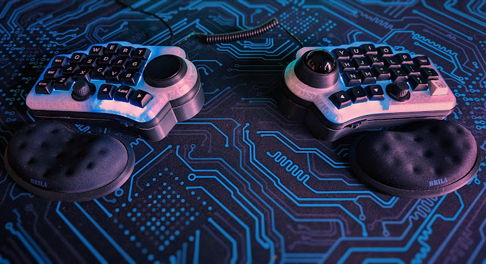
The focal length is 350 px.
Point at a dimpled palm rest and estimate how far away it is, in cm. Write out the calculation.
Pixel: (67, 162)
Edge pixels: (5, 154), (131, 169)
Apparent size = √((131 − 5)² + (169 − 154)²) = 127 px
Actual size ≈ 12.0 cm
Distance from the camera = focal length × actual size / apparent size = 350 × 12.0 / 127 = 33.1 cm
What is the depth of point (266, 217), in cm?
32.4
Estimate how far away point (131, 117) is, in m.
0.34
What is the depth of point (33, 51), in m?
0.43
